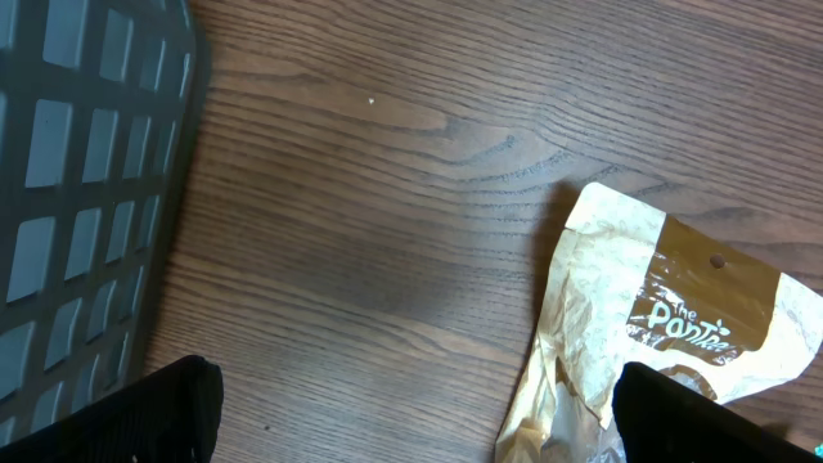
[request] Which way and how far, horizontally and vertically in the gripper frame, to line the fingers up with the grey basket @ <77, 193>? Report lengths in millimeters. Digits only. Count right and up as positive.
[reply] [-113, 22]
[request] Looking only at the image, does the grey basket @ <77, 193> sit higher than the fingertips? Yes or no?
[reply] Yes
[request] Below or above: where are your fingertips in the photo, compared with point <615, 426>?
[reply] Above
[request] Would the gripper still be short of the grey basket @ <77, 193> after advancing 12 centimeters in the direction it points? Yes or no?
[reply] No
